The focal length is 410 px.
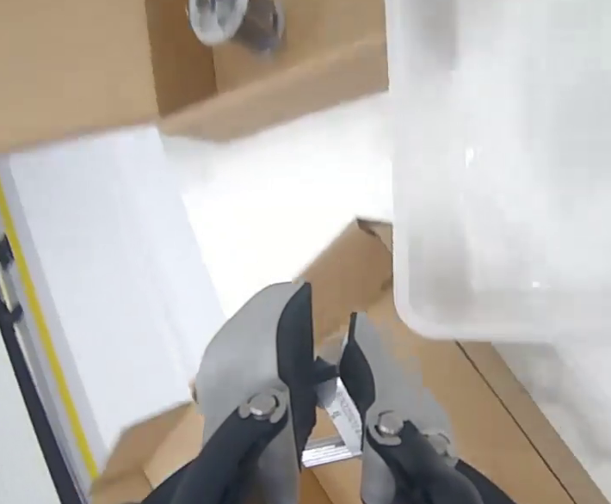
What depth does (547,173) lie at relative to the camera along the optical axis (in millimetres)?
253

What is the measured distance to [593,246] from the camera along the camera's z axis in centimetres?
24.3

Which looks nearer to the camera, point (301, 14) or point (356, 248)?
point (356, 248)

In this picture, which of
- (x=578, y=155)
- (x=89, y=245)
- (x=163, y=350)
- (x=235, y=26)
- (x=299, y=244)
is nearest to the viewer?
(x=578, y=155)

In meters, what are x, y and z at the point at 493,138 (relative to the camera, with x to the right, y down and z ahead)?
(0.117, -0.070, 0.267)

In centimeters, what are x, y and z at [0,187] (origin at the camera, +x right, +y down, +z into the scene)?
(-131.0, -28.3, 177.3)

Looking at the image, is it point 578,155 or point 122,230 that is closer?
point 578,155

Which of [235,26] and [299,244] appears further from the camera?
[299,244]

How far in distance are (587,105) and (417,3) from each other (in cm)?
11.3

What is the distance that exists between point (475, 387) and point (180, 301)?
1.04 m

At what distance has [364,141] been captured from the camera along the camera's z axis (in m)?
0.31

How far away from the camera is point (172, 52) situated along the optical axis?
1.124 feet

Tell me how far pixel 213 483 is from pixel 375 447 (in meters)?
0.03

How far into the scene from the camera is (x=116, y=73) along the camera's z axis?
0.34 metres

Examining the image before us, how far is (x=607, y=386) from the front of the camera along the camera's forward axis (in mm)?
240

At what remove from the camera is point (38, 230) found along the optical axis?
1.69 m

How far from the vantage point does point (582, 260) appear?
0.25m

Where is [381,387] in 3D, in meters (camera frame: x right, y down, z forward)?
(0.019, 0.034, 0.099)

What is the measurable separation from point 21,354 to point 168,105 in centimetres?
182.6

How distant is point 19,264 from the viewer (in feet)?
5.71

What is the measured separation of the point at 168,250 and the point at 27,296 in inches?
38.01

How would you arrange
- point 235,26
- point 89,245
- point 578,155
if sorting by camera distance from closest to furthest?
point 578,155 < point 235,26 < point 89,245

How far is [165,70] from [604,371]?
37.2 centimetres
